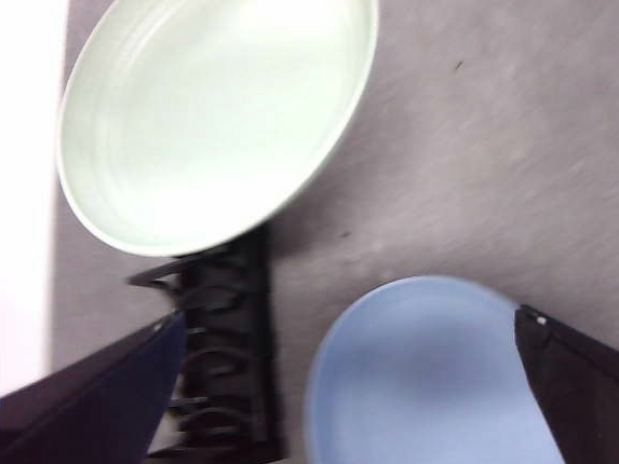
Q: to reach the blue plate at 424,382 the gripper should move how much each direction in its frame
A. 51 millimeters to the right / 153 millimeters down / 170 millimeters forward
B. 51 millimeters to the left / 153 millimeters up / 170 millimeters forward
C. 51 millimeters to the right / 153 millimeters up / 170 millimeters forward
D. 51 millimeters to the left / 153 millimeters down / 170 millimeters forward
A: A
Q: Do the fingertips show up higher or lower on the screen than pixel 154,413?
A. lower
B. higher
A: B
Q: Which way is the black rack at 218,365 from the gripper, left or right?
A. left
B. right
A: A
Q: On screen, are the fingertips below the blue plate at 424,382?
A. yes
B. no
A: B
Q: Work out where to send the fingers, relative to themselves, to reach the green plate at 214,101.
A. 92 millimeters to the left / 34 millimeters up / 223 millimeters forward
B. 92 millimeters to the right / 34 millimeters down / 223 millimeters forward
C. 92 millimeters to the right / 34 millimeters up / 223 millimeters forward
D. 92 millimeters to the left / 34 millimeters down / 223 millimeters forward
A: A
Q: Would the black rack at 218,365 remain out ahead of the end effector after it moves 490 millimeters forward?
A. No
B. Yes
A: A
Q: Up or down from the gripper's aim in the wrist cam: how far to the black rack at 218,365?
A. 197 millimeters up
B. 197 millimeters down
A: B
